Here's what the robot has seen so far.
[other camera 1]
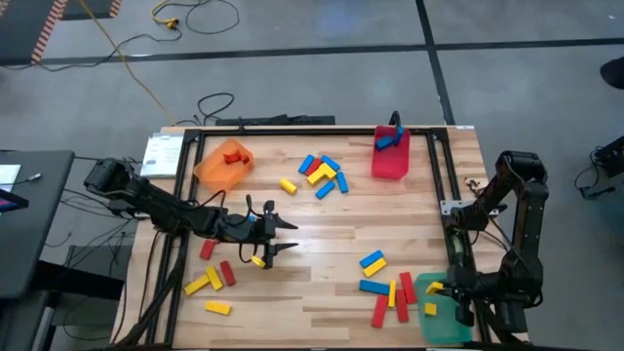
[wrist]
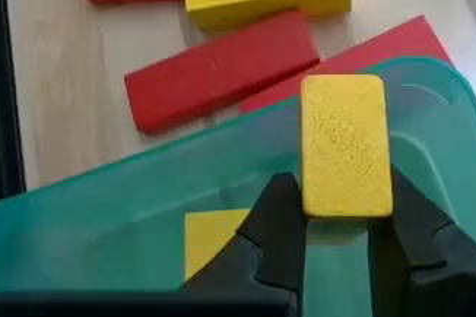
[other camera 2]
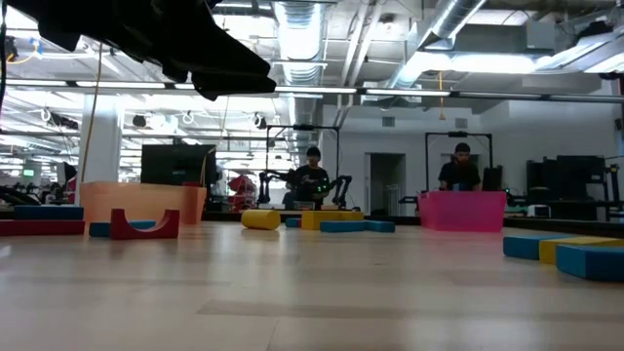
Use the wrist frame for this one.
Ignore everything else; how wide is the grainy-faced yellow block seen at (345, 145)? About 0.6in
